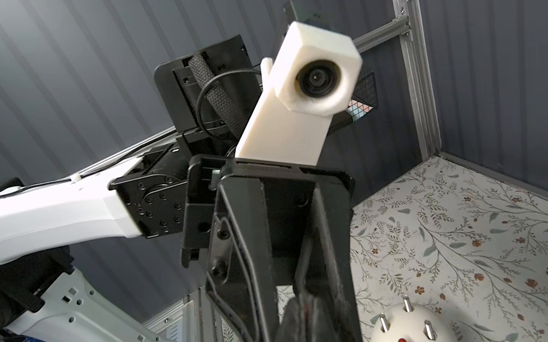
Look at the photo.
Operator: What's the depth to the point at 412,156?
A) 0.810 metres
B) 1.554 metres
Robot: A
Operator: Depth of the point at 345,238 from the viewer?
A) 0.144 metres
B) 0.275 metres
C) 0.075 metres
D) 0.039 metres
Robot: A
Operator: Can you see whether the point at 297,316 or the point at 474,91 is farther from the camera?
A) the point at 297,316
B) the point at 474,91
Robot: B
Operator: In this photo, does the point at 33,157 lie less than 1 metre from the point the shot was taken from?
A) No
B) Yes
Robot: B
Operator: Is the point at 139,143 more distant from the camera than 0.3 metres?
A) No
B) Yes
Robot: B
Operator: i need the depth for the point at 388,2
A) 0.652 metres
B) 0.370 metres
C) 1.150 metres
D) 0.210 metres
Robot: A
